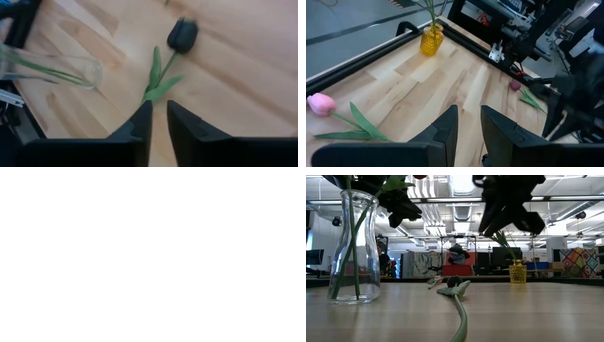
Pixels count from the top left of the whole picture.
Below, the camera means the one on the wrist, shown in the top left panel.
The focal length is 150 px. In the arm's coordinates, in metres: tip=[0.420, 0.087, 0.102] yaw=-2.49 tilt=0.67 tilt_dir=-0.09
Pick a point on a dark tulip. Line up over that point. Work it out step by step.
Dark tulip: pixel (183, 34)
Where the gripper would land: (197, 101)
Gap right in the picture ≈ -0.008 m
Gap up in the picture ≈ 0.082 m
Picture right, in the arm's axes = (cos(yaw), sin(yaw)) = (cos(-2.49), sin(-2.49)) = (-0.795, -0.606)
Picture up, in the arm's axes = (-sin(yaw), cos(yaw)) = (0.606, -0.795)
Move = gap right × picture right + gap up × picture up = -0.008 × (-0.795, -0.606) + 0.082 × (0.606, -0.795) = (0.056, -0.060) m
New position = tip + move = (0.420, 0.087) + (0.056, -0.060) = (0.476, 0.027) m
Distance to move = √(0.056² + (-0.060)²) = 0.082 m
Lined up before moving (within 0.02 m)? 0.082 ≥ 0.02, so no
